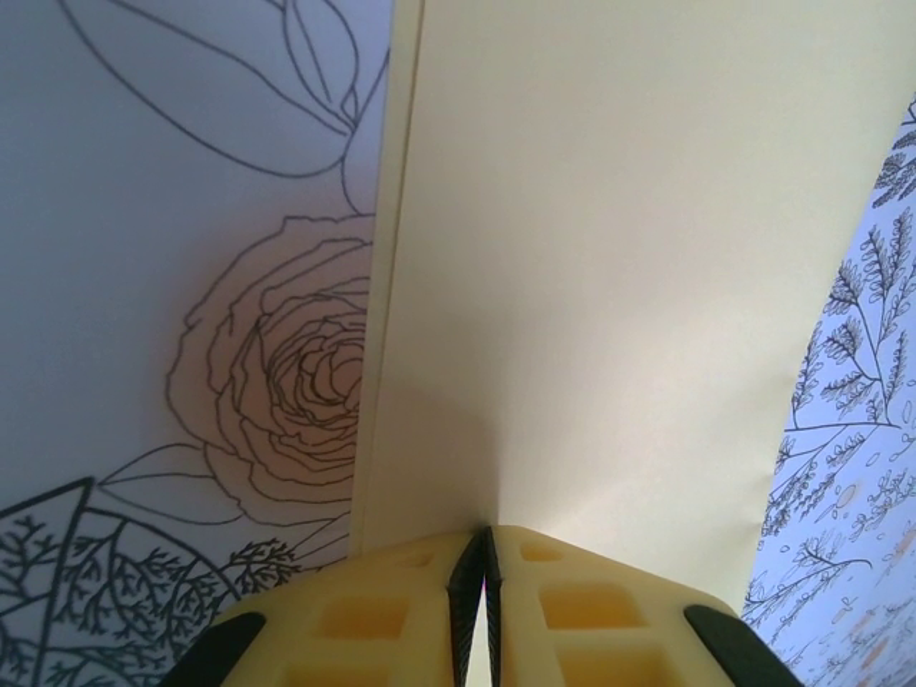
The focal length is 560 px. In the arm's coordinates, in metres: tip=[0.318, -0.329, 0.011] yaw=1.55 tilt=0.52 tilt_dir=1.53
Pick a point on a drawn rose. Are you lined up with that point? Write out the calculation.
Drawn rose: at (265, 372)
Where the gripper would land: (473, 548)
Offset right in the image ≈ -0.027 m
Offset up in the image ≈ 0.043 m
Image right, in the arm's axes = (cos(yaw), sin(yaw)) = (cos(1.55), sin(1.55)) = (0.021, 1.000)
Image up, in the arm's axes = (-sin(yaw), cos(yaw)) = (-1.000, 0.021)
Move = offset right · image right + offset up · image up = -0.027 · (0.021, 1.000) + 0.043 · (-1.000, 0.021) = (-0.044, -0.026) m
Goal = tip + move = (0.318, -0.329) + (-0.044, -0.026) = (0.274, -0.355) m
Distance to move = √((-0.044)² + (-0.026)²) = 0.051 m
Lined up (within 0.02 m)? 0.051 ≥ 0.02, so no
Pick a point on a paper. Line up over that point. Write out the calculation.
Paper: at (637, 178)
Where the gripper would land: (473, 548)
Offset right in the image ≈ 0.025 m
Offset up in the image ≈ 0.059 m
Image right, in the arm's axes = (cos(yaw), sin(yaw)) = (cos(1.55), sin(1.55)) = (0.021, 1.000)
Image up, in the arm's axes = (-sin(yaw), cos(yaw)) = (-1.000, 0.021)
Move = offset right · image right + offset up · image up = 0.025 · (0.021, 1.000) + 0.059 · (-1.000, 0.021) = (-0.058, 0.026) m
Goal = tip + move = (0.318, -0.329) + (-0.058, 0.026) = (0.260, -0.303) m
Distance to move = √((-0.058)² + 0.026²) = 0.064 m
Lined up to begin with (within 0.02 m)? 0.064 ≥ 0.02, so no
